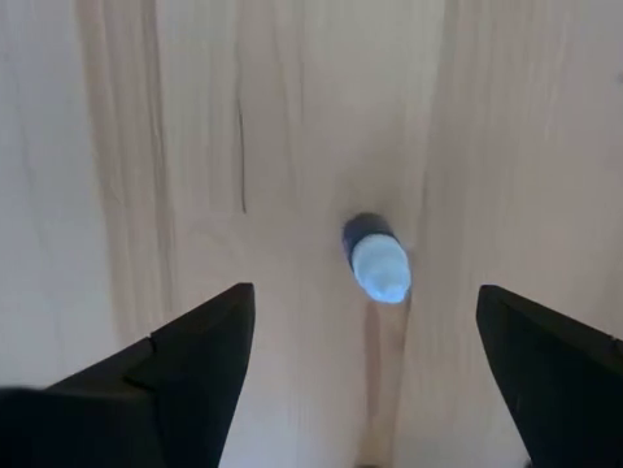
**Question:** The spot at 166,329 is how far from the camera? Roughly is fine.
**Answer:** 8 centimeters

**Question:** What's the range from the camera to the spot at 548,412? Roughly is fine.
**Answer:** 8 centimeters

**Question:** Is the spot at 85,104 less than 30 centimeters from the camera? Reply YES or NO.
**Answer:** YES

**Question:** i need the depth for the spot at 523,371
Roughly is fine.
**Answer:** 8 centimeters

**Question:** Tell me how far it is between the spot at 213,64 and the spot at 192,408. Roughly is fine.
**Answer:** 11 centimeters

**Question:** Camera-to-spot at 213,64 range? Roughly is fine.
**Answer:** 14 centimeters

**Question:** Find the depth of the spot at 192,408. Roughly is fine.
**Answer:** 7 centimeters

